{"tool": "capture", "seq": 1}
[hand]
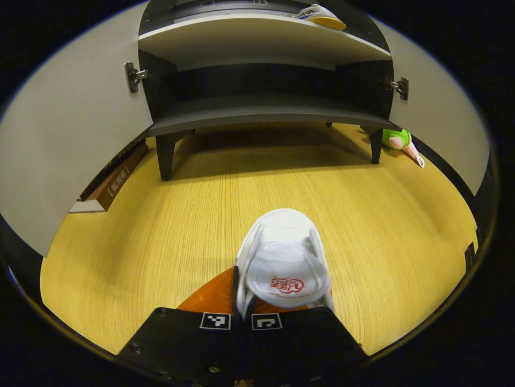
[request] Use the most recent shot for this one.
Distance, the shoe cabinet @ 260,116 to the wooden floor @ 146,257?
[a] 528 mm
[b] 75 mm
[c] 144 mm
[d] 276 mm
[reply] [d]
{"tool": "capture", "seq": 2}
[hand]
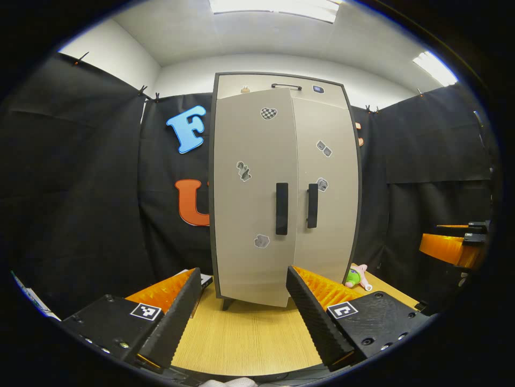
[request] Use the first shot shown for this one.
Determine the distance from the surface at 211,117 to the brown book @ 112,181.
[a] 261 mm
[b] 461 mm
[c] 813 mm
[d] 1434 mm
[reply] [a]
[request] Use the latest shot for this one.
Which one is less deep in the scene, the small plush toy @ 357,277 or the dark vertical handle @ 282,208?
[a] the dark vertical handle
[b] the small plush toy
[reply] [a]
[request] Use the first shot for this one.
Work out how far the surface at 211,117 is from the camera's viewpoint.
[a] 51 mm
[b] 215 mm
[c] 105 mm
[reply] [b]
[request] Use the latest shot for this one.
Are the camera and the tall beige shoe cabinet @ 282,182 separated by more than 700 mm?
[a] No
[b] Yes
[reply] [a]
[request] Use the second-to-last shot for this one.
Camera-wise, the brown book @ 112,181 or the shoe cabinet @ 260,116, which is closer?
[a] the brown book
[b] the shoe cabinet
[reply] [b]
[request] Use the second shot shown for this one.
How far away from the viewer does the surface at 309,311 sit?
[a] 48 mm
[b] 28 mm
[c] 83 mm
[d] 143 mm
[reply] [c]
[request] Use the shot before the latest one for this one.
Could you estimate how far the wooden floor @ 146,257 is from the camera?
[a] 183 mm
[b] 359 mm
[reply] [a]
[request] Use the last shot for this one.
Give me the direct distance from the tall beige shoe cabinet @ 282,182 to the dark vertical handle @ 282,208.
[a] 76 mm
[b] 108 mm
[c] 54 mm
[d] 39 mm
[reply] [a]
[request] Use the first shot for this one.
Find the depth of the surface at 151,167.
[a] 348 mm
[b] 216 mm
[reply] [a]
